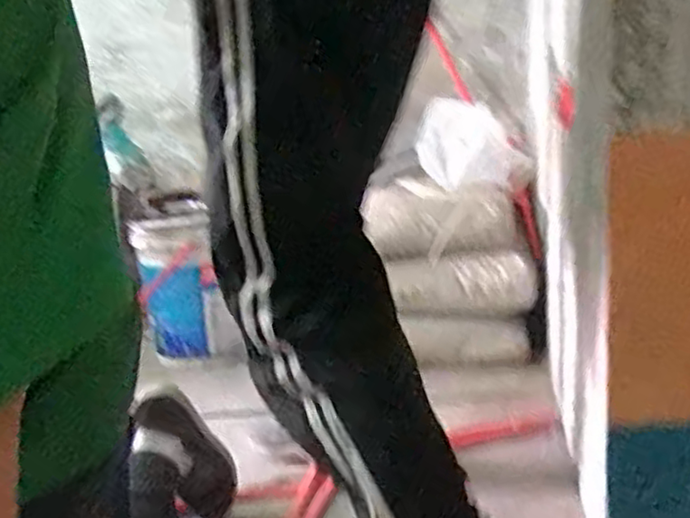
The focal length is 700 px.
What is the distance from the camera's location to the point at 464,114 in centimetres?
171.7

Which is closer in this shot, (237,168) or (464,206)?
(237,168)

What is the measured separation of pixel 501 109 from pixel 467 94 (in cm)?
9.7

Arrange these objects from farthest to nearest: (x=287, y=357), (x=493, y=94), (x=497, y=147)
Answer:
(x=493, y=94)
(x=497, y=147)
(x=287, y=357)

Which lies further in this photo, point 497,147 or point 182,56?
point 497,147

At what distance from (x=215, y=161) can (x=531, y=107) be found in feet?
4.32

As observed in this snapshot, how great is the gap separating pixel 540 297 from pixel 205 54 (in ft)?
3.22

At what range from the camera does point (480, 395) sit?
1.49 metres

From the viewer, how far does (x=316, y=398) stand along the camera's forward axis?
634 mm

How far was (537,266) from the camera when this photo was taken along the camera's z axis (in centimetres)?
145.3

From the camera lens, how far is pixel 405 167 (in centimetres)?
173.2

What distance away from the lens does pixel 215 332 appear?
1.59 meters

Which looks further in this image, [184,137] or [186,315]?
[186,315]

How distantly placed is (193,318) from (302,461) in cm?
52.4

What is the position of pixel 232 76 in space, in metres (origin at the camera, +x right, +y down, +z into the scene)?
(-0.103, -0.166, 0.636)

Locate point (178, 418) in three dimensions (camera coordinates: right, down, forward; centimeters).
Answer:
(-26.2, 25.2, 110.0)

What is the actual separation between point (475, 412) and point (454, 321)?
0.20m

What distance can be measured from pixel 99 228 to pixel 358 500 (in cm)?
43.4

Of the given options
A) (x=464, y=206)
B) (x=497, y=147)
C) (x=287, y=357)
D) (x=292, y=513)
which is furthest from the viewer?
(x=497, y=147)

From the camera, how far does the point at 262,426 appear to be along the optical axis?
128.7 centimetres

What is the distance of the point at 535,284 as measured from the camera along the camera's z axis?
1434 mm

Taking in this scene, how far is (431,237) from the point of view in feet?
4.92

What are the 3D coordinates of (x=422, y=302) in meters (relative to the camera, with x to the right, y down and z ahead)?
(0.171, 0.095, 1.542)
